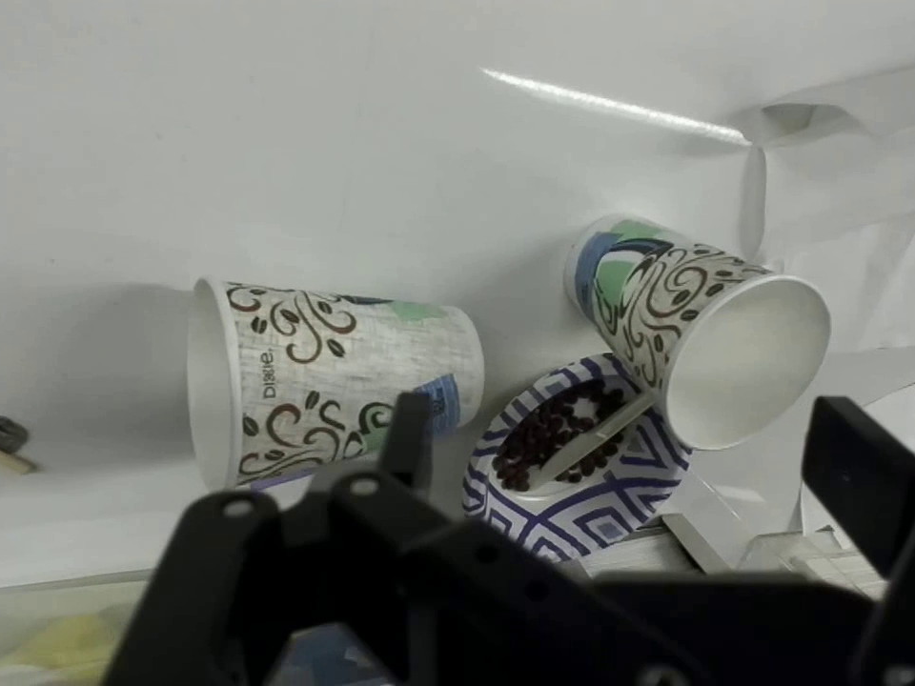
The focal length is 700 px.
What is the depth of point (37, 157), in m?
0.259
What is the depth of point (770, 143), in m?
0.385
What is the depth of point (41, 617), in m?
0.338
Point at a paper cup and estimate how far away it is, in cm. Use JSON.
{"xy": [308, 358], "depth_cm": 26.8}
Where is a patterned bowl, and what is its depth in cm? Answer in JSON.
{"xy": [566, 520], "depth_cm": 45.2}
